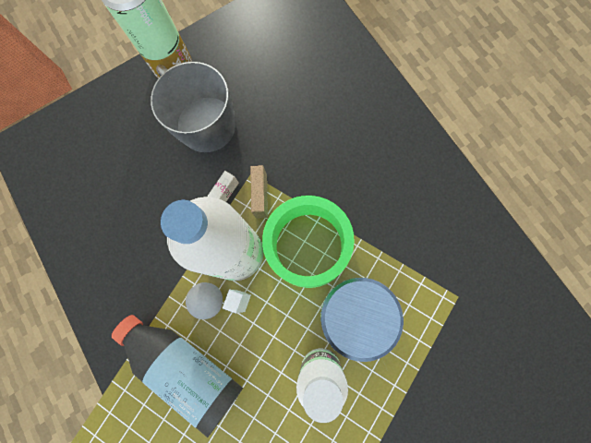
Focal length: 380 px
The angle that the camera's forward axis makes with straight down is 12°.
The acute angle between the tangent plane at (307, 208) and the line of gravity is 2°.
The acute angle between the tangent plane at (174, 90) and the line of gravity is 5°.
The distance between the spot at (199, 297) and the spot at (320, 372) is 157 mm.
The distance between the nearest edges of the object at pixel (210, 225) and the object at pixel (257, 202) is 14 mm.
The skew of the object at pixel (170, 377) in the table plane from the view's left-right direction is 36°.
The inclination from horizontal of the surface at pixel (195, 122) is 0°.
